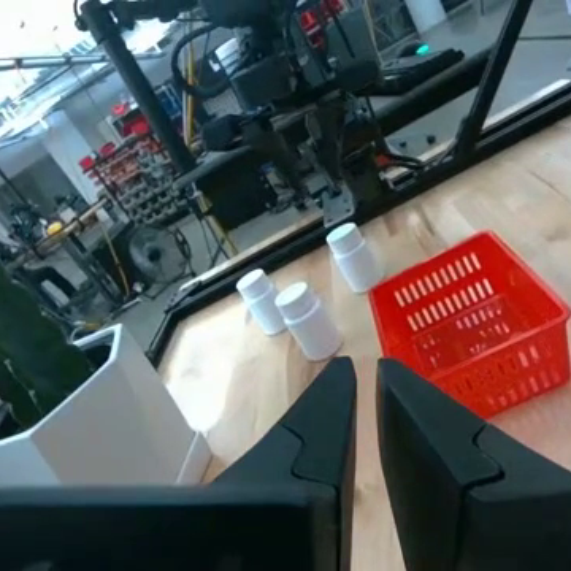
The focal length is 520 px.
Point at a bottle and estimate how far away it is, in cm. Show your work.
Location: (305, 314)
Edges: (292, 332), (325, 311)
Apparent size = sqrt((325 - 292)^2 + (332 - 311)^2) = 39 px
Real size: about 3.8 cm
Depth = focal length * real size / apparent size = 520 * 3.8 / 39 = 50.7 cm
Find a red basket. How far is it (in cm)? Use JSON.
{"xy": [470, 316], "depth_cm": 43.9}
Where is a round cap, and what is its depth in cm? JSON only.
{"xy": [343, 237], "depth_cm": 55.6}
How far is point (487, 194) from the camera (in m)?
0.648
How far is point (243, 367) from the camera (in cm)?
58.4
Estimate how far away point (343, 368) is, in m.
0.099
